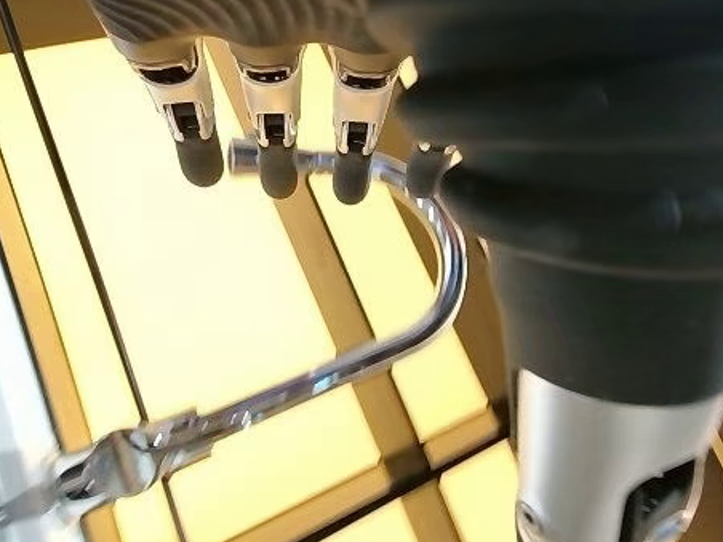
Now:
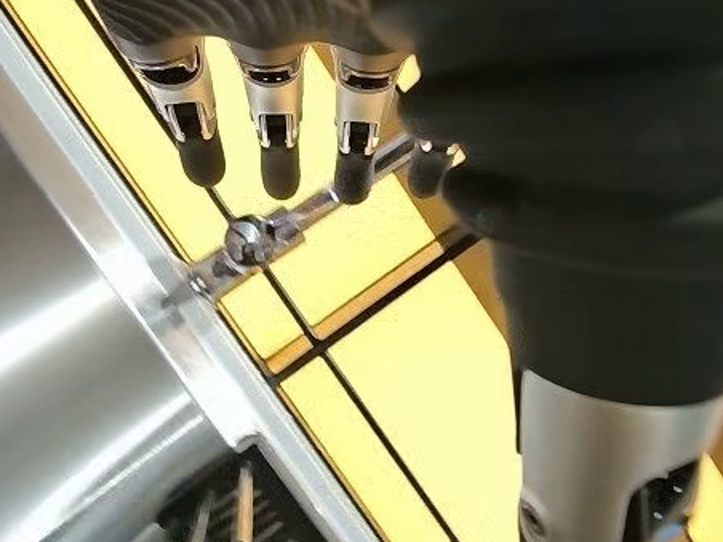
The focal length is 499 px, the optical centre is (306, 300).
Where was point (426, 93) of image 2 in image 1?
on the gripper
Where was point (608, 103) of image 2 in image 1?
on the gripper
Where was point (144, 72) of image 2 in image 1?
on the gripper
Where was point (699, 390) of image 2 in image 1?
on the gripper
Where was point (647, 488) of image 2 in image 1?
on the gripper
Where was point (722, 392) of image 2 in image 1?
on the gripper
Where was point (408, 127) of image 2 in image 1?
on the gripper
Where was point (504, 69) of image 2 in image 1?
on the gripper
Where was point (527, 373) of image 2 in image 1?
on the gripper
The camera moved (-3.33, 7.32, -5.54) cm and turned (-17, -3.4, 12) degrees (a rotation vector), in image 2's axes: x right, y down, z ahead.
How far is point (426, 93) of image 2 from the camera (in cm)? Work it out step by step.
In image 1: it moves with the camera, so can't triangulate
Depth by eye ≈ 6.2 cm
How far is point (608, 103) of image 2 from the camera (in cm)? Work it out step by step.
In image 1: it moves with the camera, so can't triangulate
Depth by eye ≈ 4.9 cm
